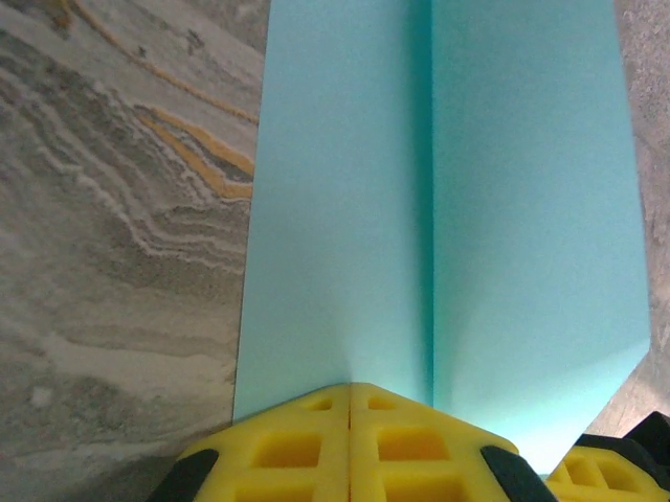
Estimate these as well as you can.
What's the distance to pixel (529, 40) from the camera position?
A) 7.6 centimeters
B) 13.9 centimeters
A

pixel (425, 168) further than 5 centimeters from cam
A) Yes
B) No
A

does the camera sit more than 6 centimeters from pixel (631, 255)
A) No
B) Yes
B

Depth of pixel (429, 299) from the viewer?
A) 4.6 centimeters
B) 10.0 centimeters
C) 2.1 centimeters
B

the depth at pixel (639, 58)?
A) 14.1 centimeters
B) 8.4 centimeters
A

